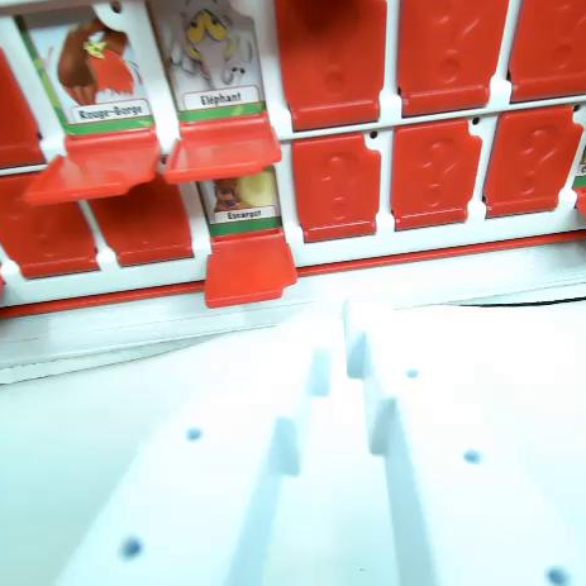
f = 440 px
4.5cm of clearance, enough for the red flap board?
A: No
B: Yes
-> B: Yes
